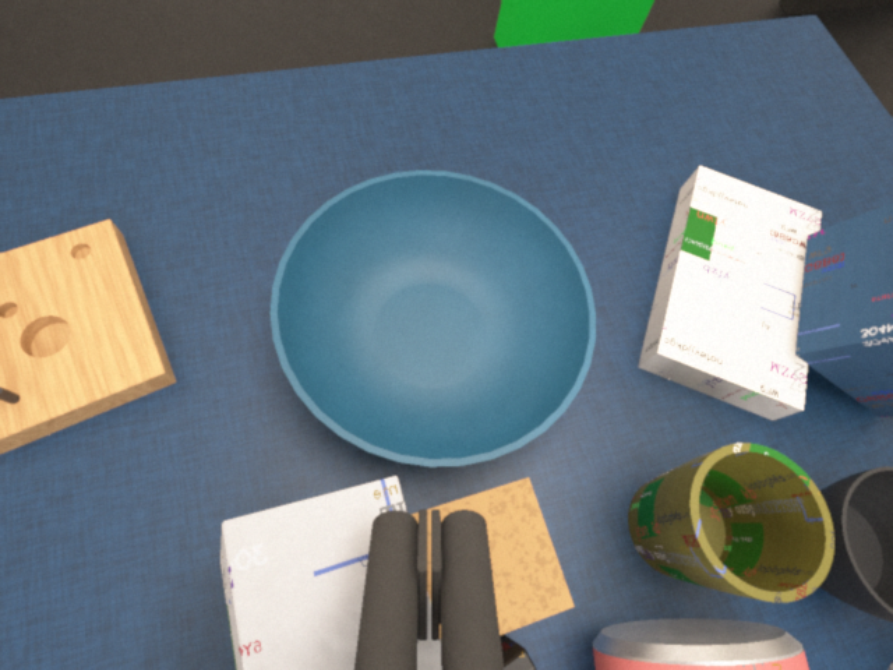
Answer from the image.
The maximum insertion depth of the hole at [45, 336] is 0.8 cm.
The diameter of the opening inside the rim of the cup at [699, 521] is 5.0 cm.
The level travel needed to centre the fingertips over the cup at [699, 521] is 13.1 cm.
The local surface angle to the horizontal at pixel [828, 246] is 69 degrees.
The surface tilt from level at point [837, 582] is 79 degrees.
